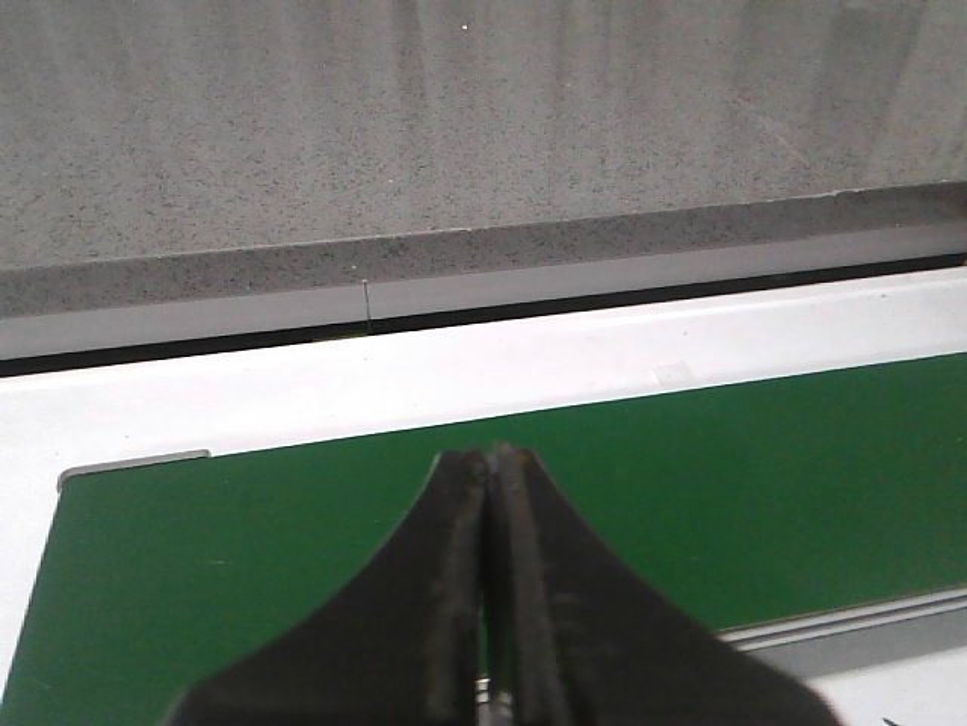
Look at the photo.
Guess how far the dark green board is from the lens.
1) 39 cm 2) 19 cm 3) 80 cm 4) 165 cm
1) 39 cm
